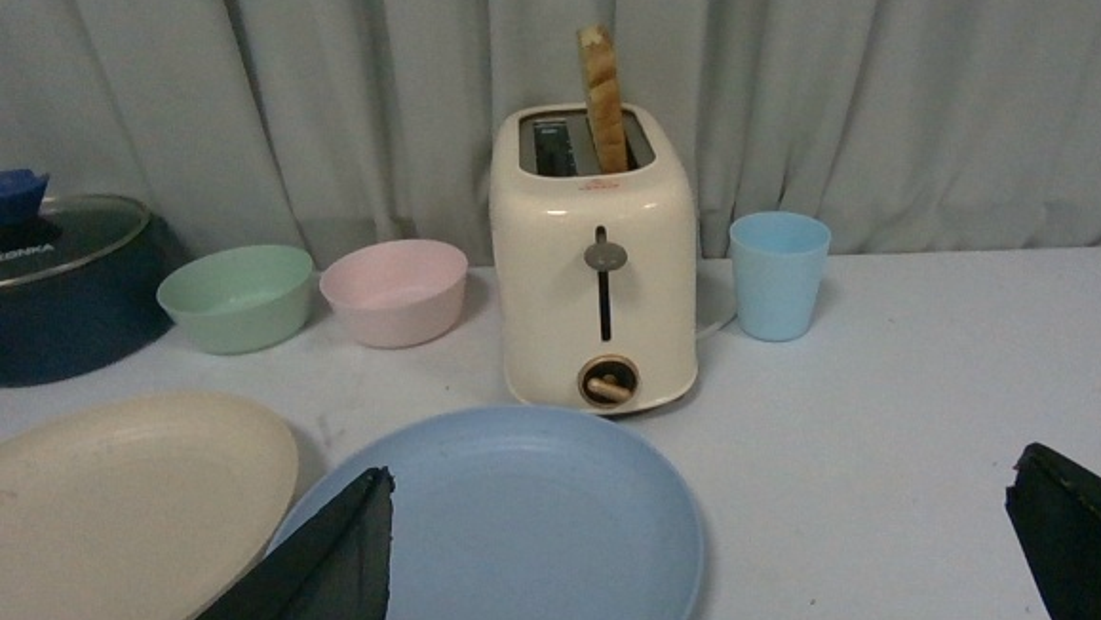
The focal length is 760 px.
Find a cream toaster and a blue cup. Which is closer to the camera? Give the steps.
Cream toaster: at (594, 246), depth ≈ 43.0 cm
Blue cup: at (788, 234), depth ≈ 61.1 cm
Depths: 43.0 < 61.1
Answer: cream toaster
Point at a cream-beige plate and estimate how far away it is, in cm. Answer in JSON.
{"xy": [141, 503], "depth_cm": 45.6}
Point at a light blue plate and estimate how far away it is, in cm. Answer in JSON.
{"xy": [552, 544], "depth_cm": 42.2}
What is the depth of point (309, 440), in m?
0.509
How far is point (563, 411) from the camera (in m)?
0.488
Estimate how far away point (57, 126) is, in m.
0.619
